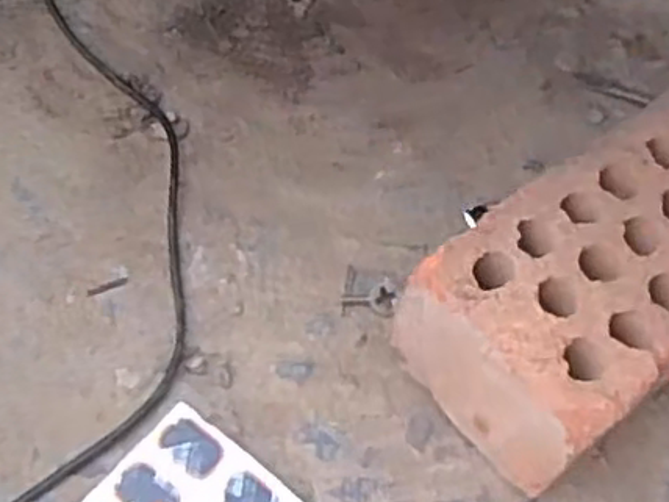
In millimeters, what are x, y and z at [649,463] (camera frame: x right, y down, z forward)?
(163, 110, 509)

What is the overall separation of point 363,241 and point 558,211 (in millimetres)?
124

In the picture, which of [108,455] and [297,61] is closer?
[108,455]

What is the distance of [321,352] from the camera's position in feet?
1.684

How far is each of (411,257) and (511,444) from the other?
13.3 cm

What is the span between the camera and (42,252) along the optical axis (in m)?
0.522

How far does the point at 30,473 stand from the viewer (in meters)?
0.458

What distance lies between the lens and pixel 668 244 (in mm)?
474

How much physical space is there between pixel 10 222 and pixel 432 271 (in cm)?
24.9

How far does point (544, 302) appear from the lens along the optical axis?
447 mm

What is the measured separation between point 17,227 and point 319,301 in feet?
0.583

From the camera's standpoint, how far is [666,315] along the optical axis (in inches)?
17.72

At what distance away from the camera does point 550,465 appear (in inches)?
17.27

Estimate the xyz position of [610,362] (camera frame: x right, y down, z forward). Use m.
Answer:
(0.122, 0.049, 0.432)

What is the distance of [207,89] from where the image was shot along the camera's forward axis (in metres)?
0.596

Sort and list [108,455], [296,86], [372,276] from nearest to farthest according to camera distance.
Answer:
[108,455]
[372,276]
[296,86]

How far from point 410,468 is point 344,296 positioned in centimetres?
10.0

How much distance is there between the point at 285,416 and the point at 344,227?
123mm

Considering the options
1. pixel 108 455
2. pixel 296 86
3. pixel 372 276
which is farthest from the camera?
pixel 296 86

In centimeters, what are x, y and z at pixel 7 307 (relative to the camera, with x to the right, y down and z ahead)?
(-17.9, 3.1, 50.4)

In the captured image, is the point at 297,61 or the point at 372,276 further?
the point at 297,61

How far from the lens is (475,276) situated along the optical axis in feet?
1.467

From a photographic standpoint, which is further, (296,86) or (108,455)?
(296,86)
